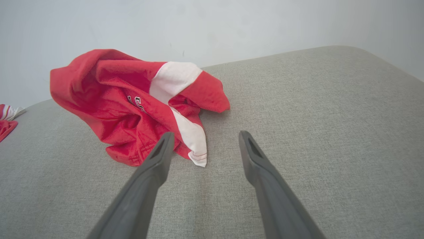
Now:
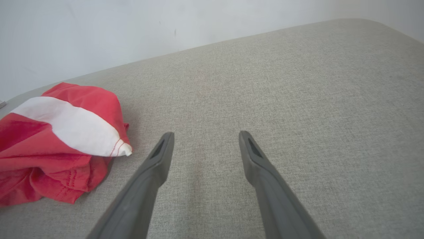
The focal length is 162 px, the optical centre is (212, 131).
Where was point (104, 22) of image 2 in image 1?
[121, 42]
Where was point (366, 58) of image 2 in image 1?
[346, 82]
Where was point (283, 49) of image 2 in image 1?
[277, 72]
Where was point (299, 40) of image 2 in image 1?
[292, 65]
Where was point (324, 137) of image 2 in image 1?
[307, 146]
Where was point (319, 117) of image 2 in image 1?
[303, 130]
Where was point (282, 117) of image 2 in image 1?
[273, 130]
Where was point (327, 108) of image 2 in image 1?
[310, 123]
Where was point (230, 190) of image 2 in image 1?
[229, 186]
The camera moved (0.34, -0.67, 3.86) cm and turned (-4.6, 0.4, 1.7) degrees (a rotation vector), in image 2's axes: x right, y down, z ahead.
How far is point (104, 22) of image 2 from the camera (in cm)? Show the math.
In image 1: (121, 42)
Lens distortion: small
Without the rotation = (121, 42) rotated by (4.6, -0.4, -1.7) degrees = (112, 27)
Disparity in x = 112 - 104 = 8 px, too small to triangulate
Estimated depth ≈ 46.1 cm
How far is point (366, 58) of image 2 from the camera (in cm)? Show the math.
In image 1: (346, 82)
Lens distortion: too large to triangulate
Estimated depth ≈ 21.4 cm
